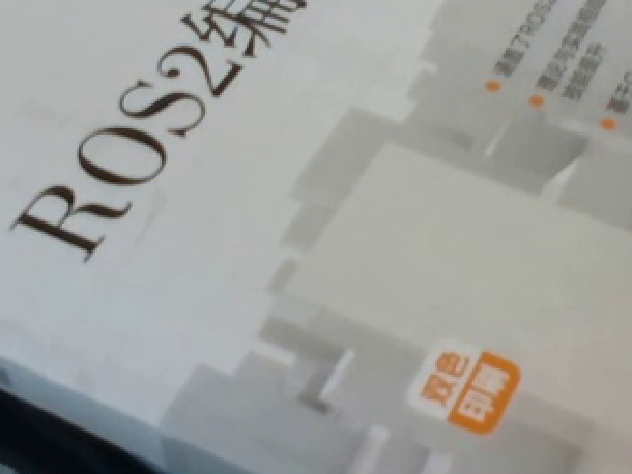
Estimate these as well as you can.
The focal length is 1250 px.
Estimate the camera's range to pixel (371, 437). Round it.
Pixel (371, 437) sits about 19 cm away.

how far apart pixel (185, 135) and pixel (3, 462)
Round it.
About 7 cm, straight-line.

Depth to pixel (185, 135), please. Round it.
Pixel (185, 135) sits about 23 cm away.

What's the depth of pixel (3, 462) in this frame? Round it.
Approximately 23 cm.

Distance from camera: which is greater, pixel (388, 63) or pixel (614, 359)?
Pixel (388, 63) is the farther one.

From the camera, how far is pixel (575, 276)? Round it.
Looks like 21 cm.

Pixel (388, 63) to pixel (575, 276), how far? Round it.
They're about 6 cm apart.

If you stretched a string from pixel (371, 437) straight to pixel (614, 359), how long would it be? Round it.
It's about 4 cm.

